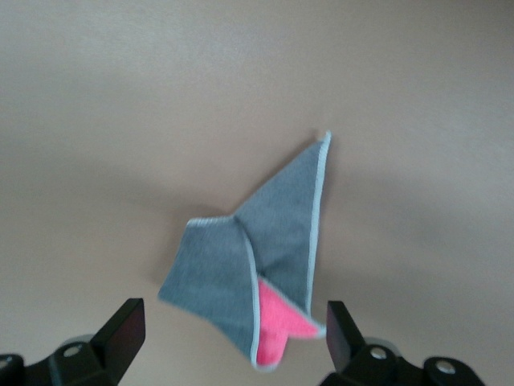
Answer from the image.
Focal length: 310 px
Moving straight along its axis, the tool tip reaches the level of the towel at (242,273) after 11.8 cm.
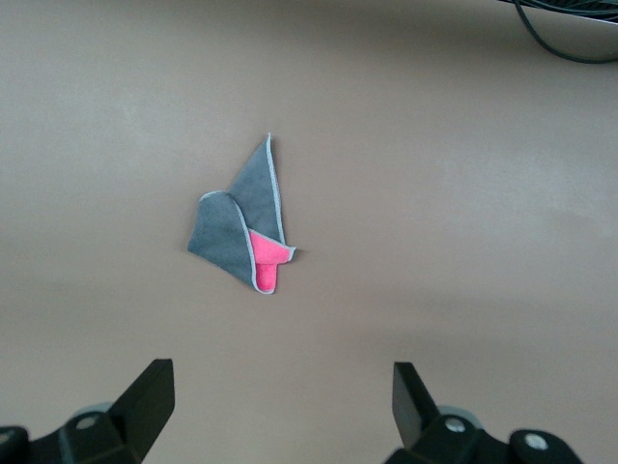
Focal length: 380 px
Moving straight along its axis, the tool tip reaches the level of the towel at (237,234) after 40.0 cm.
